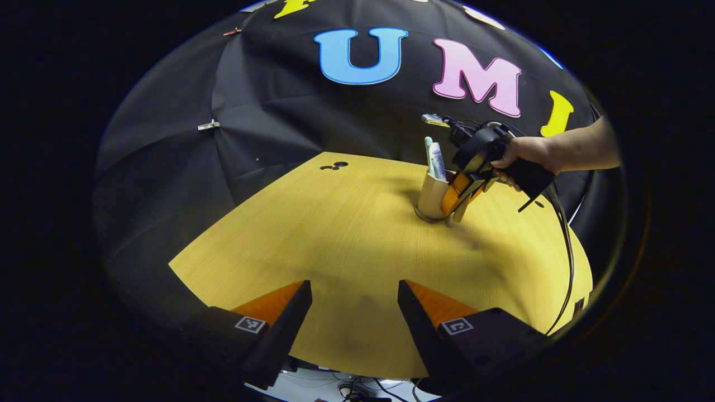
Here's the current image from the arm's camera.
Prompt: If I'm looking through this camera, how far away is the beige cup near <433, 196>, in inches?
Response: 13.5

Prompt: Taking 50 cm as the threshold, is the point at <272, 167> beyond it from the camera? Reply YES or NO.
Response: YES.

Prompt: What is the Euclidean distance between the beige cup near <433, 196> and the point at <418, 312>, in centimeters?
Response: 29.2

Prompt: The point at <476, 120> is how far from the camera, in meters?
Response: 0.463

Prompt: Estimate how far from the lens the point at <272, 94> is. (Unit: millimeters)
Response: 519

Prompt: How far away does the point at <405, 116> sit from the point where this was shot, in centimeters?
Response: 54.1

